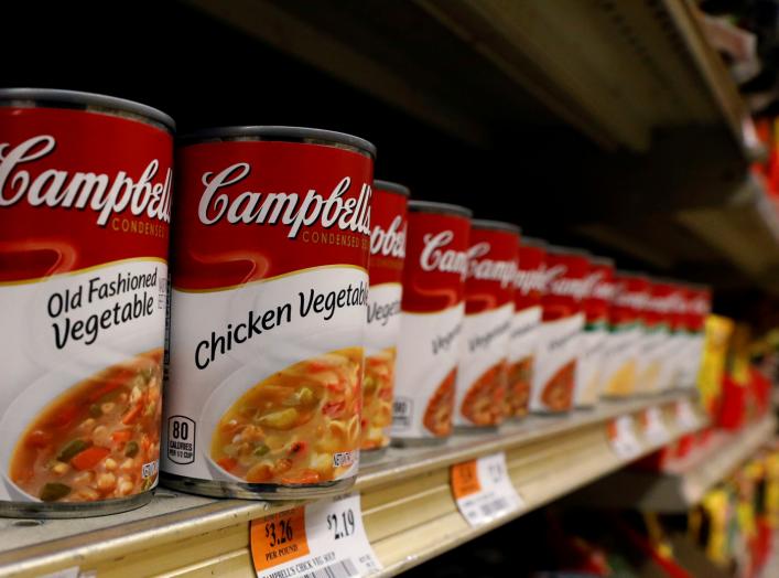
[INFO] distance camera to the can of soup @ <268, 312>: 37.6 centimeters
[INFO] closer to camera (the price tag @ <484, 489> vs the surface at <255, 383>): the surface at <255, 383>
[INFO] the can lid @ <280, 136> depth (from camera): 37.4 centimeters
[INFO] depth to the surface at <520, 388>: 61.2 centimeters
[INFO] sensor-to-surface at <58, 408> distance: 34.3 centimeters
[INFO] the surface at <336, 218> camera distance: 38.4 centimeters
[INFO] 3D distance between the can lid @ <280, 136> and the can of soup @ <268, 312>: 5.6 centimeters
